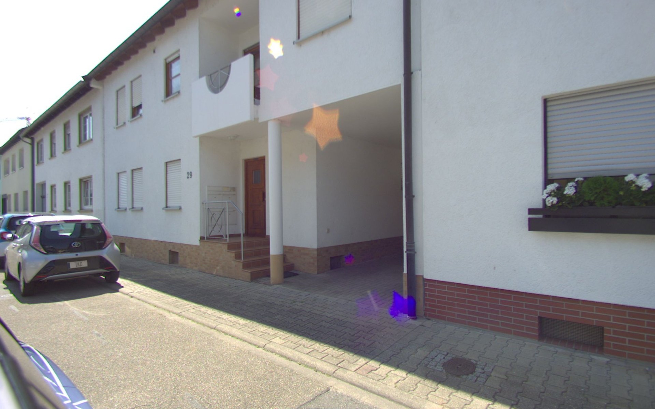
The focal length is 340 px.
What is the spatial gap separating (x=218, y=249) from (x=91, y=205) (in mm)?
9534

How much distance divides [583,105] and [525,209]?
3.79ft

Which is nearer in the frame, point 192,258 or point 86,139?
point 192,258

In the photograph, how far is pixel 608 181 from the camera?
3182 millimetres

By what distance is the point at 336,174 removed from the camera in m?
7.86

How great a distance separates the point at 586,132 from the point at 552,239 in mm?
1093

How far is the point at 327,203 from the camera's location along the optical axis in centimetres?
758

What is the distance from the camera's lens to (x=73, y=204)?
50.5 ft

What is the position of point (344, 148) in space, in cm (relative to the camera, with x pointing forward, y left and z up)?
(813, -53, 127)

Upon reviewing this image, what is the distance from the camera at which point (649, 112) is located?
3.13 m

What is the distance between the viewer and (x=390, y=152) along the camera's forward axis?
9.77 m

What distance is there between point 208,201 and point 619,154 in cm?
766

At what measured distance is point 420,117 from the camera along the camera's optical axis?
14.6ft

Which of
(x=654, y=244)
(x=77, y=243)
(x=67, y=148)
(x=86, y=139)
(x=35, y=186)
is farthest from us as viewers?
(x=35, y=186)

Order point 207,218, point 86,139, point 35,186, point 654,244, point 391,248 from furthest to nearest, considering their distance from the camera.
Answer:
point 35,186 > point 86,139 > point 391,248 > point 207,218 > point 654,244

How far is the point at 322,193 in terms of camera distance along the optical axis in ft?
24.5

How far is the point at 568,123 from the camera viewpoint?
3505mm

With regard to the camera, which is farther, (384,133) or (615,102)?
(384,133)

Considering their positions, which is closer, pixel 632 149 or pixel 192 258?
pixel 632 149

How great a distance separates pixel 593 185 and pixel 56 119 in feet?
72.4

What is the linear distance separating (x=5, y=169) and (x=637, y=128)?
3956 centimetres

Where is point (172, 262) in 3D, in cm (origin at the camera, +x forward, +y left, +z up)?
(940, 415, -158)

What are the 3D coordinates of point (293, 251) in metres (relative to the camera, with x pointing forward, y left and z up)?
(7.74, 0.66, -1.06)
